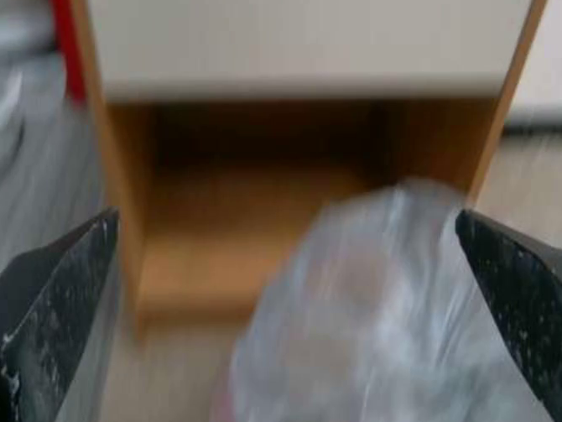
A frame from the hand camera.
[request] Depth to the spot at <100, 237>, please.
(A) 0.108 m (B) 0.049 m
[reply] A
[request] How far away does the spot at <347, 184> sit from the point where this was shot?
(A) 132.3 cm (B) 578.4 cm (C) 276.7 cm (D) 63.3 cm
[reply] D
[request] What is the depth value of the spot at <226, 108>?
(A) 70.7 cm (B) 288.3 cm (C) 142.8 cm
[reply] A
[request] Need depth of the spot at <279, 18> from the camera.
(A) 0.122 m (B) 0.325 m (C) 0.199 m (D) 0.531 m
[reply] B
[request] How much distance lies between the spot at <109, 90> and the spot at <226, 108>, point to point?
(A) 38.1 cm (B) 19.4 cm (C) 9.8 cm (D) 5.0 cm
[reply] A
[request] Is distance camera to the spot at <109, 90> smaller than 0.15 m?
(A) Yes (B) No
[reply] B
